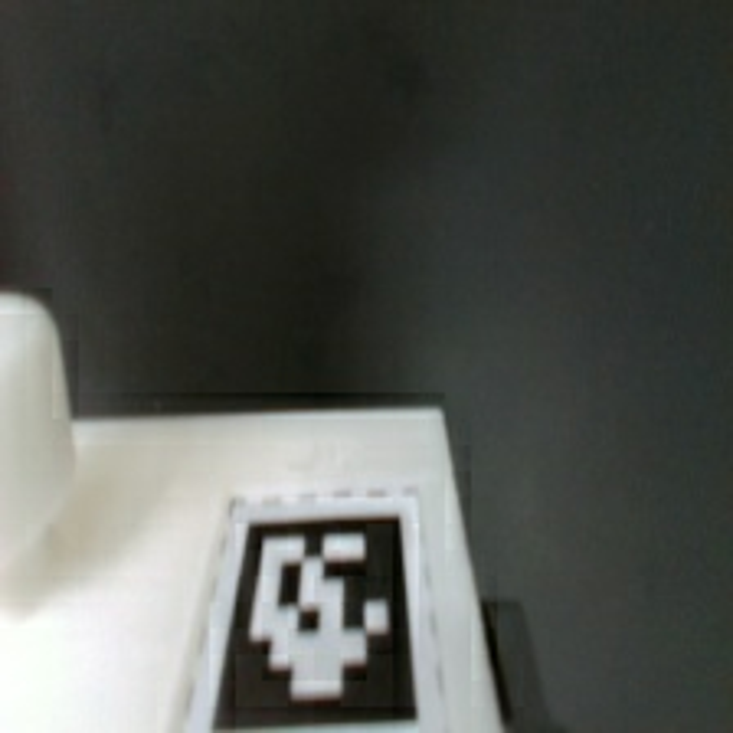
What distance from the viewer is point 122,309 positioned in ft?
0.41

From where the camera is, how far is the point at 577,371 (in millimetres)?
131

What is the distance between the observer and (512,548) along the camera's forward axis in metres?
0.14

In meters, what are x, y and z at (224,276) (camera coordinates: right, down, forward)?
(-0.035, -0.011, 0.124)

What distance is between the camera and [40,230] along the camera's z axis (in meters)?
0.12

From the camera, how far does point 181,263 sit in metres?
0.12

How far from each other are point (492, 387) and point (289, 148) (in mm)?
60

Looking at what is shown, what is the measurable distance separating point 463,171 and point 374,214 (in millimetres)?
21

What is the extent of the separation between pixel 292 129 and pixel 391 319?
34 millimetres

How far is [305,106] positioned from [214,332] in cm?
3.9

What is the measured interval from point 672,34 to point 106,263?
0.429 ft

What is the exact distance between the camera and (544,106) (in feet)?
0.38

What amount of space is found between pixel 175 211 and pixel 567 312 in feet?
0.31

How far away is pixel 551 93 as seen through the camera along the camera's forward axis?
114mm

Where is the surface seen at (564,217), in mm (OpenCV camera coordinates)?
(45, -19, 121)

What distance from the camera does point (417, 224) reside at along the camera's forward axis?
0.397 feet

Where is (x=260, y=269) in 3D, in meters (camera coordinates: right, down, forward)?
(-0.027, -0.012, 0.124)

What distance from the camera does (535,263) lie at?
0.406ft
